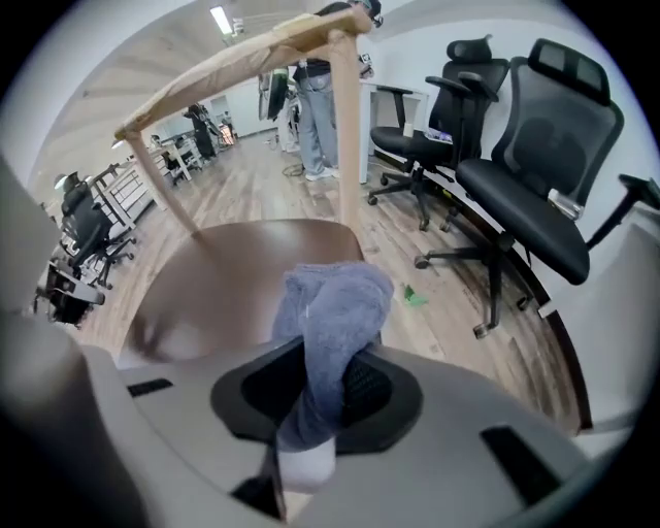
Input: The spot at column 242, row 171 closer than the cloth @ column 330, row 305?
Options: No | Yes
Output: No
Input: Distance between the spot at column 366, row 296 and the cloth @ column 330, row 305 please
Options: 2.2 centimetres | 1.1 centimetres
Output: 2.2 centimetres
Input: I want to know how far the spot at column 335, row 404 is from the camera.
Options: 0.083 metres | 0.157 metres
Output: 0.083 metres
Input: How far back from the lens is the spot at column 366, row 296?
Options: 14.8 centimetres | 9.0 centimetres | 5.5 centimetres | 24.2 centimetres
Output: 9.0 centimetres
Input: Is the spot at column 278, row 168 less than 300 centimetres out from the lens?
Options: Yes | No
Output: Yes
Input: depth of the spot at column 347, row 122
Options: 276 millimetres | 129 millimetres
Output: 129 millimetres
